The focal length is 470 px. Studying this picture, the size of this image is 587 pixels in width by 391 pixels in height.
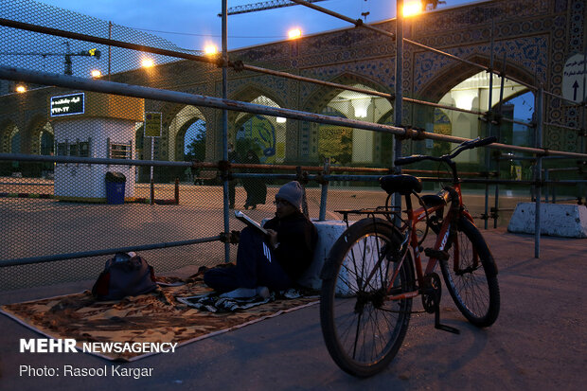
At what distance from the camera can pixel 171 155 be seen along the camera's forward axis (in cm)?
1091

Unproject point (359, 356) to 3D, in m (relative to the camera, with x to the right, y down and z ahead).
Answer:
(0.29, 0.72, 2.11)

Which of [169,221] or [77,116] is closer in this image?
[169,221]

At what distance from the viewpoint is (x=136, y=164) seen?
3240mm

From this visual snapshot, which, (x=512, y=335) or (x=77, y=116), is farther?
(x=77, y=116)

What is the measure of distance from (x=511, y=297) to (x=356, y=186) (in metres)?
23.3

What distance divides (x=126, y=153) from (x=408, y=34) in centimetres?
1379

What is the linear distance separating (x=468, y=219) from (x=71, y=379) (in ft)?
7.33

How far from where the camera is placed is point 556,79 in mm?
16766

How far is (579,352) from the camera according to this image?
237 cm

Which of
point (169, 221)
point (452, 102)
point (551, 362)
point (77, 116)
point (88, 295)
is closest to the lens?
point (551, 362)

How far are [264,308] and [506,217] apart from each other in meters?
9.02

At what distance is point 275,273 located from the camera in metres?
3.16

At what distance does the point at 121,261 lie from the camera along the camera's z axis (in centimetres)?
319

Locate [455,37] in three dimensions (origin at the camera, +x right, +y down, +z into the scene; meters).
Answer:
(6.41, -6.24, 18.67)

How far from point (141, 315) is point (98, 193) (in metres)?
9.42

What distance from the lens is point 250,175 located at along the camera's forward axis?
4344 millimetres

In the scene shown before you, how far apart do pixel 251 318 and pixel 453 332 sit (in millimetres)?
1123

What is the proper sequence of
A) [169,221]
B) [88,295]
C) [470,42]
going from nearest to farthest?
[88,295] < [169,221] < [470,42]

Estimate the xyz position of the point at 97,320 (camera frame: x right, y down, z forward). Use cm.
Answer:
(-110, 70, 265)

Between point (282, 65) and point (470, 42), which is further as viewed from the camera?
point (282, 65)

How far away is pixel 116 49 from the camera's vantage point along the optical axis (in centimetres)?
412

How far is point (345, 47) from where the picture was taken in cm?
2156
